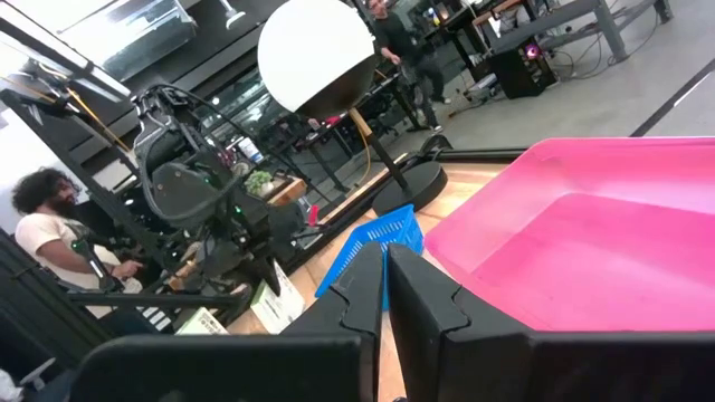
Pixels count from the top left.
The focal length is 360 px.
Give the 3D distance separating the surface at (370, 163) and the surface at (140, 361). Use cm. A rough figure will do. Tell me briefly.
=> Straight line: 490 centimetres.
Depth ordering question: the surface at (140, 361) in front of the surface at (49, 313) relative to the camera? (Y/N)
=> Y
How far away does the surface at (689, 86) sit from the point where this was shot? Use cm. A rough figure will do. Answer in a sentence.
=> The camera is 203 centimetres from the surface at (689, 86).
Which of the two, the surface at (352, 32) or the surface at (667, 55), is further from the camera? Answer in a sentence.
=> That's the surface at (667, 55).
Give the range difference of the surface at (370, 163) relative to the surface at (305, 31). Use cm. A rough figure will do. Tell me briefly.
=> About 434 centimetres further away.
